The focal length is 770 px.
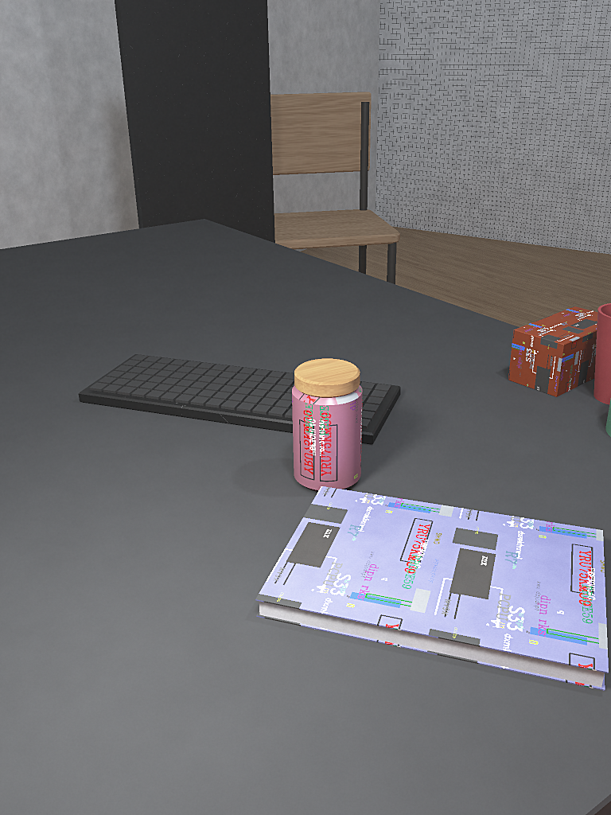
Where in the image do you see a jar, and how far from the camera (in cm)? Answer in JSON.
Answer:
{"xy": [327, 424], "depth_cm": 68.3}

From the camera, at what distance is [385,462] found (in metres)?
0.77

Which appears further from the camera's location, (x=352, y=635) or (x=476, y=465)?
(x=476, y=465)

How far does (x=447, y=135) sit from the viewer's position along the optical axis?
419.5 centimetres

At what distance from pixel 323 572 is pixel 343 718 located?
12.7cm

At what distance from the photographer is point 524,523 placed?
64.2 cm

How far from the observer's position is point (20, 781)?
44.3 cm

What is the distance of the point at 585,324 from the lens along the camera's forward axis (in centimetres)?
93.5

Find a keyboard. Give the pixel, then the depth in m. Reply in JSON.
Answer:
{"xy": [221, 394], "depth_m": 0.885}

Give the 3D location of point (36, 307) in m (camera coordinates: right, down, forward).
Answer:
(-0.435, -0.162, 1.244)

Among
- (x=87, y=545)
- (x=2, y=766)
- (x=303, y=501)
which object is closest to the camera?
(x=2, y=766)

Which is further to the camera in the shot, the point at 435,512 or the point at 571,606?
the point at 435,512

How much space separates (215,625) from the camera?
0.56m

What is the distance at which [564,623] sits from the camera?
20.94 inches

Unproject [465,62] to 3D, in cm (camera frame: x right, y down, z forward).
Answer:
(83.5, -179.7, 399.6)

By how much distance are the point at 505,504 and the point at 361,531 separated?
14.9cm

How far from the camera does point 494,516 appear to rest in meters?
0.65

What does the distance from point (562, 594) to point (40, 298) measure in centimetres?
101.5

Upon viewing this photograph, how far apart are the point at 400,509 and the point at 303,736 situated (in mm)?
240
